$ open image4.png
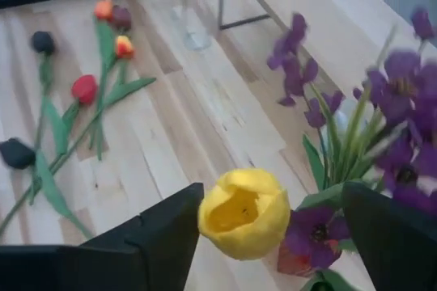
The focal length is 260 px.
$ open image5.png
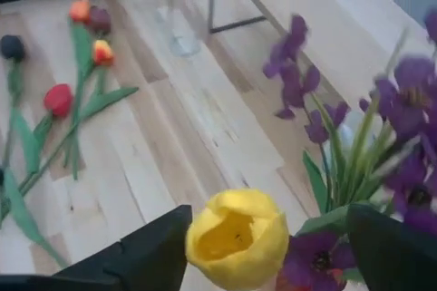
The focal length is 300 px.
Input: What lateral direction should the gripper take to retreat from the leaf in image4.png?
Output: Right.
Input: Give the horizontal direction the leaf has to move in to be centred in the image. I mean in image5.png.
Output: Right.
